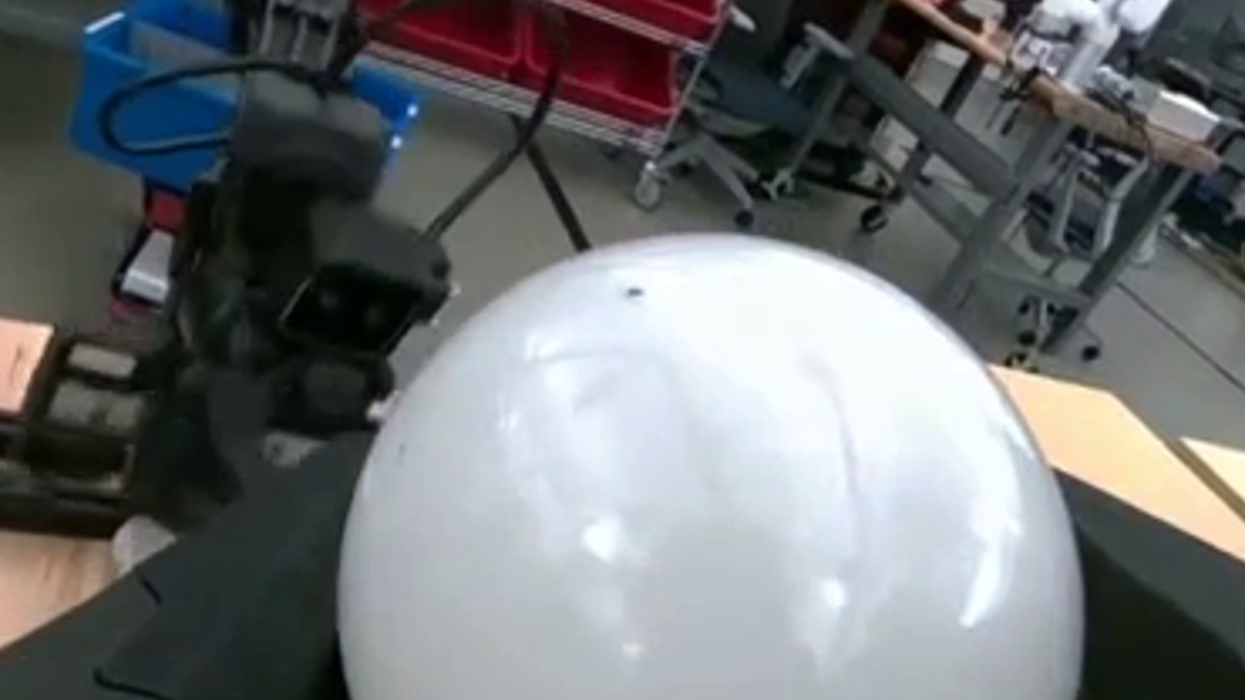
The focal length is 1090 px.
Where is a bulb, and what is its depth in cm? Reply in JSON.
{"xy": [708, 587], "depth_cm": 7.0}
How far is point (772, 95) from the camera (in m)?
3.78
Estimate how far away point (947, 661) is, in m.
0.07
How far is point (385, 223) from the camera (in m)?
0.41
